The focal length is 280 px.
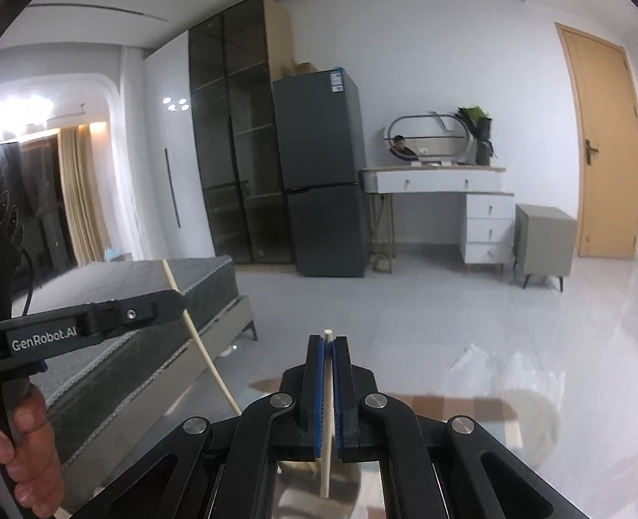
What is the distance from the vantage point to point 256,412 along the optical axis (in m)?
0.071

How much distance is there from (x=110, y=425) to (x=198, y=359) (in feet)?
1.483

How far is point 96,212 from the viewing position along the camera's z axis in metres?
3.189

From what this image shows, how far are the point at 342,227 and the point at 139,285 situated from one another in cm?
124.9

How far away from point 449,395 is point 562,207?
194.8 centimetres

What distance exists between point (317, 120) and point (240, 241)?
1.143 m

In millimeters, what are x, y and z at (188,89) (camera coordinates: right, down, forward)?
(-1119, -1458, 1877)

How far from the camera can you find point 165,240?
8.301ft

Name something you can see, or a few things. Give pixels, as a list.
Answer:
- holder [317, 513]

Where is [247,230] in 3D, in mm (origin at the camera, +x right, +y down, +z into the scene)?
(-571, -231, 2167)

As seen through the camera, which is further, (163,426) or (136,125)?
(136,125)

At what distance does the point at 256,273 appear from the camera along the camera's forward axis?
219.3 centimetres

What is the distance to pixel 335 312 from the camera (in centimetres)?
152.0

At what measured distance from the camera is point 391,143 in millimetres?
1923

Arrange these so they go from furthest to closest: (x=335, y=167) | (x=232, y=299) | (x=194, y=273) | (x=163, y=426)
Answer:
(x=335, y=167), (x=232, y=299), (x=194, y=273), (x=163, y=426)

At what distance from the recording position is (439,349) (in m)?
1.096

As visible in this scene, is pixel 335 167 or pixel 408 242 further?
pixel 408 242

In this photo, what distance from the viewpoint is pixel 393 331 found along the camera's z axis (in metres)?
1.274
